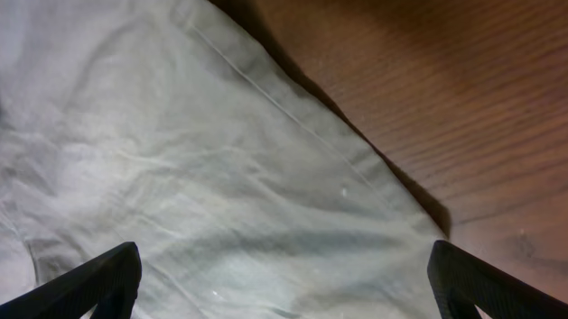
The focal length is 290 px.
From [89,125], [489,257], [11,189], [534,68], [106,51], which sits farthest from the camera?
[11,189]

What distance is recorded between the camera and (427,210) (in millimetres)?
172

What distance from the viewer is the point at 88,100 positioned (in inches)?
8.19

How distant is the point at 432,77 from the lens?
149 mm

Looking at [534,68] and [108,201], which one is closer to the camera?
[534,68]

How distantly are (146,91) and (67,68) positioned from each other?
0.07 m

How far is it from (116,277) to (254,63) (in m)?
0.13

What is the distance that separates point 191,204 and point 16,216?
0.632 ft

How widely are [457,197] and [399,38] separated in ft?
0.31

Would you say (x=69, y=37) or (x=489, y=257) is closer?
(x=489, y=257)

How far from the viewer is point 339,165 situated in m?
0.18

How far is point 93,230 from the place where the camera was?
25.0 cm

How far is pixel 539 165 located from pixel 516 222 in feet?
0.11

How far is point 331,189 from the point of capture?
0.18 m

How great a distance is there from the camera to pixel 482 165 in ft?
0.51

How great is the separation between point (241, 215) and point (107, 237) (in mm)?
131

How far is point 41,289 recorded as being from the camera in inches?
2.42

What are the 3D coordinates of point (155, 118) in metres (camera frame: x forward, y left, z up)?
(0.199, 0.087, 0.028)

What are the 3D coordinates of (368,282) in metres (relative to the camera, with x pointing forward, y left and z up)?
(0.198, -0.057, -0.083)

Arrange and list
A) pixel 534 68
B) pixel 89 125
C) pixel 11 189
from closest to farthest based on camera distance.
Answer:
pixel 534 68, pixel 89 125, pixel 11 189

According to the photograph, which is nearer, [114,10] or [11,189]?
[114,10]

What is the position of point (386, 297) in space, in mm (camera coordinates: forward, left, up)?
(198, -69, -94)

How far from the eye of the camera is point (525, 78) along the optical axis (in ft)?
0.46
